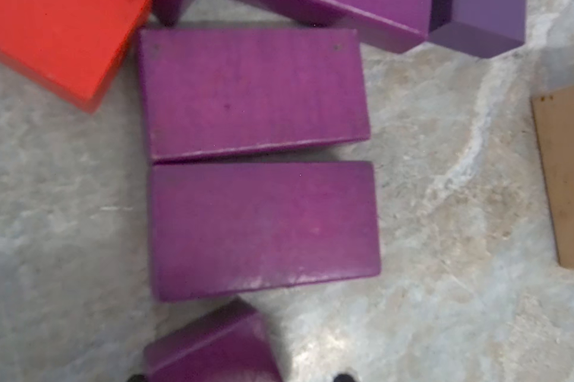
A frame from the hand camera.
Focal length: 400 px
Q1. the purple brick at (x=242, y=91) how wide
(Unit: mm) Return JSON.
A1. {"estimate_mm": 29}

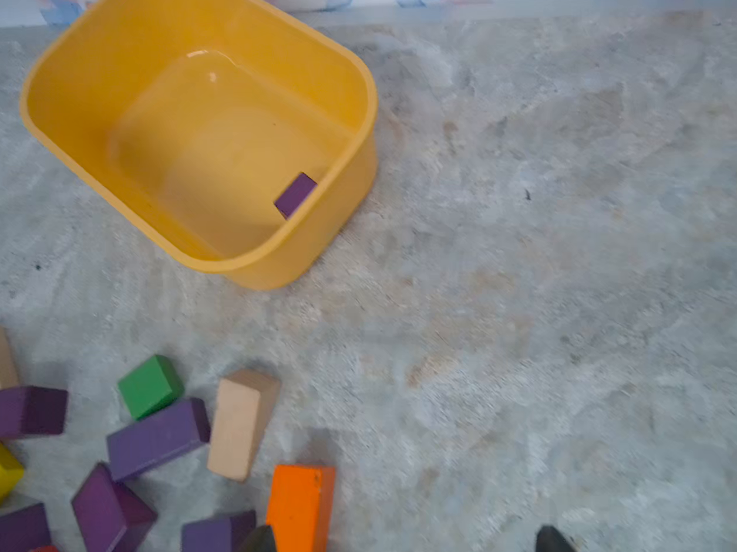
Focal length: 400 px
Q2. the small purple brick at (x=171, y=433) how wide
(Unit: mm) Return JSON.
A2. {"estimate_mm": 29}

